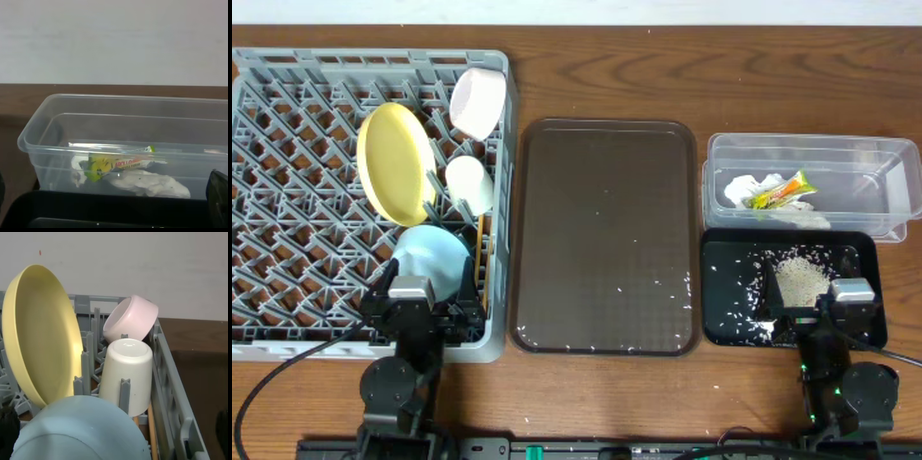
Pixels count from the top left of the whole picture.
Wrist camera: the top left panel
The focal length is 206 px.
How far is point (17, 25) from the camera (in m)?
0.551
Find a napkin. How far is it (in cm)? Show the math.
Position in the image: (151, 185)
Opposite edges: (104, 179), (187, 187)
Size in the image = √((187 - 104)² + (187 - 179)²) = 83 px
True size ≈ 9.8 cm
Depth = focal length · true size / size in the image = 206 · 9.8 / 83 = 24.3 cm
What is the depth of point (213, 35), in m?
0.541
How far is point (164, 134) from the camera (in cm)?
35.4
